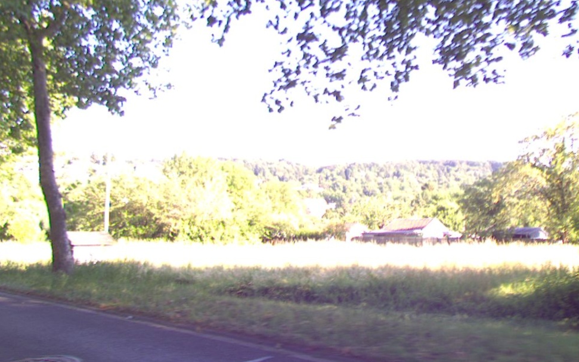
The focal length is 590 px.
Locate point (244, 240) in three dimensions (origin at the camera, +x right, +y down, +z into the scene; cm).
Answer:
(-434, 589, 6066)

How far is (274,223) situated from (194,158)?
1624 cm

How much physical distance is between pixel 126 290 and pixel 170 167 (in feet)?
201

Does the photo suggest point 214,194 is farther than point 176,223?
Yes

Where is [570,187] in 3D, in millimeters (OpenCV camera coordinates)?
(21016, 425, 42404)

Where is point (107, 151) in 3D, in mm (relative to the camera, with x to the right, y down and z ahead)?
(-9973, -1557, 34430)

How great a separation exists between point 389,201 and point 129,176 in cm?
3037

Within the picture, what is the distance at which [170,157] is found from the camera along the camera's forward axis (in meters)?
73.4

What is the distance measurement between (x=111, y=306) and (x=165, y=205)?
2019 inches

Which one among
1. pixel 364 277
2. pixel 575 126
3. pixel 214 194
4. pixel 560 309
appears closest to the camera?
pixel 560 309

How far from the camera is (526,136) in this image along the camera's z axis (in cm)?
4534

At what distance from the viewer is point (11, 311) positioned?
1037 cm

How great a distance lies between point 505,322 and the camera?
14.4m

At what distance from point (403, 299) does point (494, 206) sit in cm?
3700

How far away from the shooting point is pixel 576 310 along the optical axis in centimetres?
1443

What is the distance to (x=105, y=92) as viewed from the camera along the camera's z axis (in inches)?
636

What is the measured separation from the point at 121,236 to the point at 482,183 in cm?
3566

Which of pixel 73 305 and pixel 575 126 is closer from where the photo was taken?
pixel 73 305

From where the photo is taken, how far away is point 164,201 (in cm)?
5759

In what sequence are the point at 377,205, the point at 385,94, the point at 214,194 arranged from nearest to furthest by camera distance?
the point at 385,94 → the point at 214,194 → the point at 377,205

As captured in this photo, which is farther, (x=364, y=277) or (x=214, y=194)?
(x=214, y=194)

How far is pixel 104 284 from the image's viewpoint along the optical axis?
13357 mm

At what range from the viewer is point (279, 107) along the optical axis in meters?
10.5
